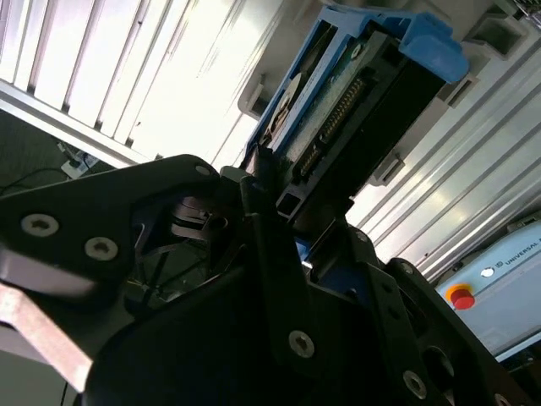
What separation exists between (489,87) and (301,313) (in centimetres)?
40.9

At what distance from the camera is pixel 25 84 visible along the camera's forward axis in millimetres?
380

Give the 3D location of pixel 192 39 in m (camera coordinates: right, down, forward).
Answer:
(-0.081, -0.171, 0.352)

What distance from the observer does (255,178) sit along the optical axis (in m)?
0.122

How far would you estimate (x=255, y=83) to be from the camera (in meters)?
0.367

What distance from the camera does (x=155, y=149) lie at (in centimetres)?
42.1

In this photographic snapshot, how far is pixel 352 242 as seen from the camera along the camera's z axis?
11.9cm

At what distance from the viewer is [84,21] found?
346 millimetres

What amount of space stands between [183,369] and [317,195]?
0.080 m

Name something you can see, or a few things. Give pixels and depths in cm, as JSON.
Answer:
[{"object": "disk", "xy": [338, 105], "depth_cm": 11.4}, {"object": "slatted table", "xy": [195, 76], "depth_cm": 37.3}]

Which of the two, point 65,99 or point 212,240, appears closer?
point 212,240

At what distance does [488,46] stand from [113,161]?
1.410ft

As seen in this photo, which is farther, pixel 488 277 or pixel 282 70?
pixel 488 277

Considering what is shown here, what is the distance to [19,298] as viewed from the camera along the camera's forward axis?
6.2cm

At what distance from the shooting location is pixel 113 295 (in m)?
0.066

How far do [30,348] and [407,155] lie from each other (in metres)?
0.410

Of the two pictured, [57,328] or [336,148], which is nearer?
[57,328]

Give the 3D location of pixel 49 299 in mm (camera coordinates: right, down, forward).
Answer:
(-42, 19, 63)
